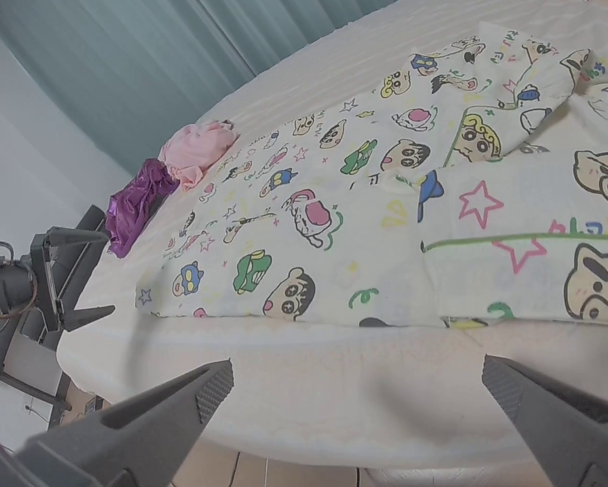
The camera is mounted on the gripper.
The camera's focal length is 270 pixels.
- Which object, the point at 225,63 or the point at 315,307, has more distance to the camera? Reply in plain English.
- The point at 225,63 is deeper.
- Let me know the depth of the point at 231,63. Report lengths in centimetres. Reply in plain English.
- I'd say 145.4 cm.
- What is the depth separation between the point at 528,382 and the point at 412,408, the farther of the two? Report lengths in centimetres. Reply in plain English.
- 6.1 cm.
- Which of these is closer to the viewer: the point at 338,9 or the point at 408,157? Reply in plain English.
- The point at 408,157 is the nearer one.
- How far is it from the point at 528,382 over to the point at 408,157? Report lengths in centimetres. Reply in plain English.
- Estimated: 19.7 cm.
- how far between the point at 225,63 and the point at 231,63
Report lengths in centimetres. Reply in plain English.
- Straight line: 4.0 cm.
